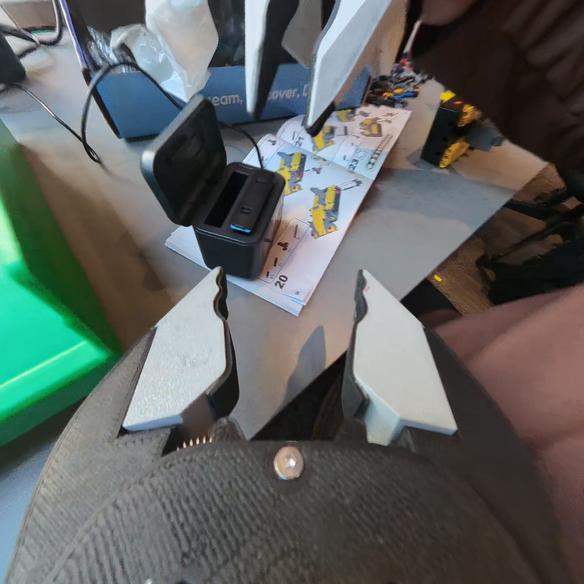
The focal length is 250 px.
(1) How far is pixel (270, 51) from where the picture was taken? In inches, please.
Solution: 4.5 in
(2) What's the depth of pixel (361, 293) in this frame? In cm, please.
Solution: 10.9 cm
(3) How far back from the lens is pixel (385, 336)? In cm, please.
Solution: 8.6 cm
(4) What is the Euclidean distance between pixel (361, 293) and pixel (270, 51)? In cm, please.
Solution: 11.9 cm
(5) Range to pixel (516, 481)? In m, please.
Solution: 0.051 m
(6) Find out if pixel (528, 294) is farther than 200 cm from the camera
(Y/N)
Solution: N
